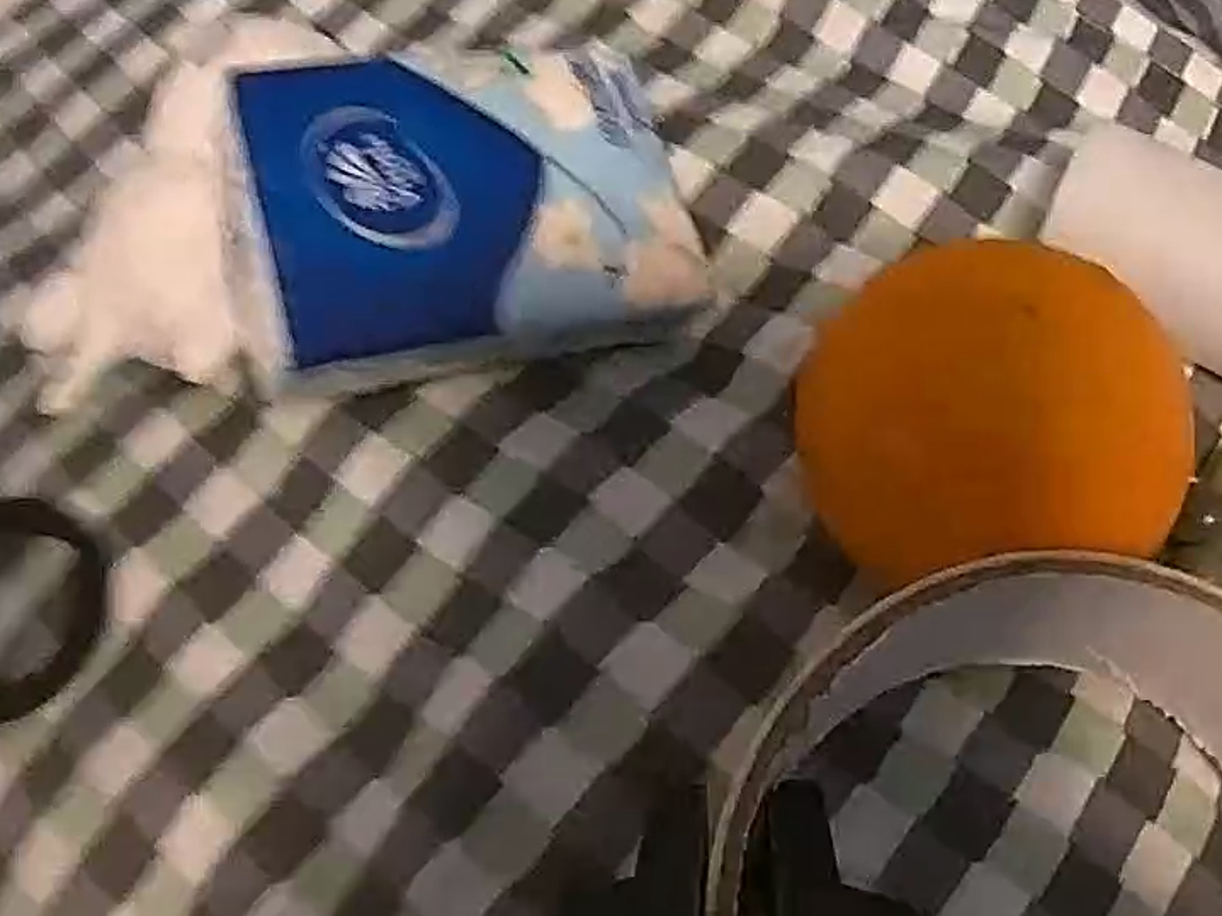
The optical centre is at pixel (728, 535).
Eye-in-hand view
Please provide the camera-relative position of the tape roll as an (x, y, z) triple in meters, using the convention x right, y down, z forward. [0.046, 0.044, 0.132]
